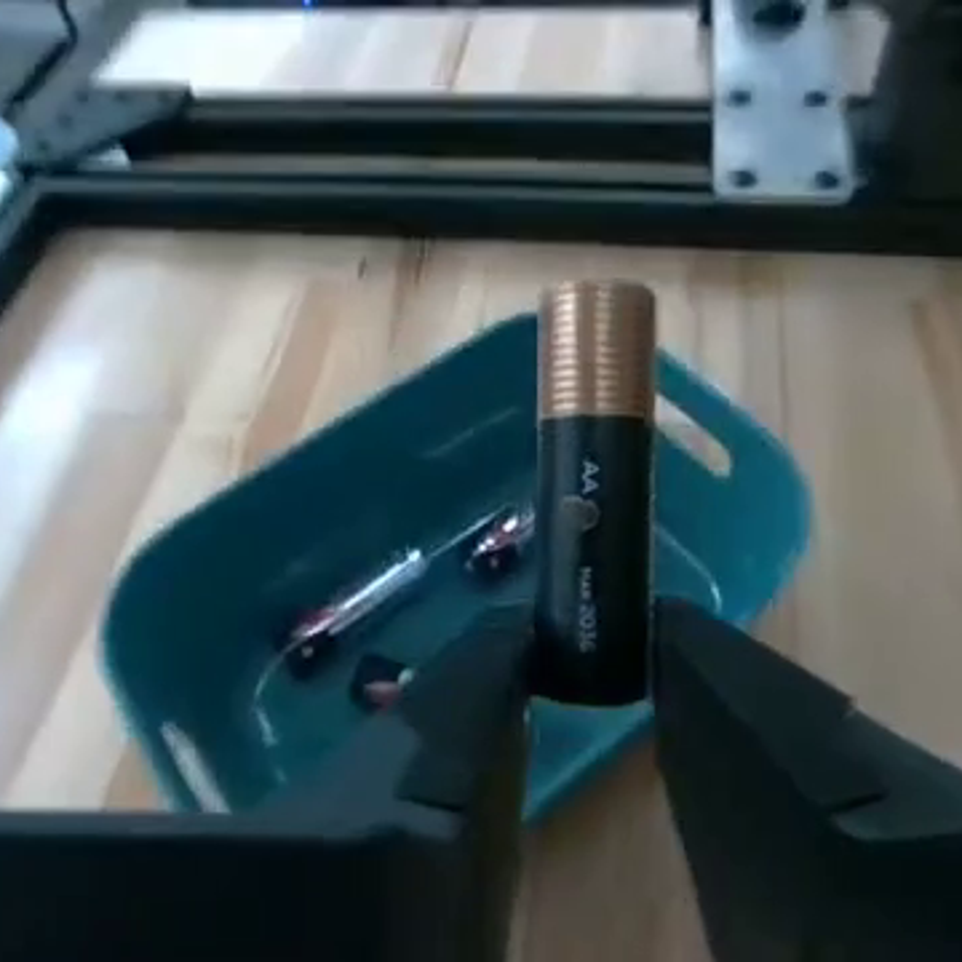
Question: Give the two-axis move, ignoring depth, that centers the gripper on the black battery at (594, 509). Use cm. Just the number. Use signs: + is left and up.
Answer: (0.1, 1.8)

Question: On which side, left or right, of the fingers is the teal bin at (220, 629)?
Answer: left

Question: The teal bin at (220, 629): still ahead of the fingertips after they advance 6 cm in the direction they face? Answer yes or no.
Answer: yes

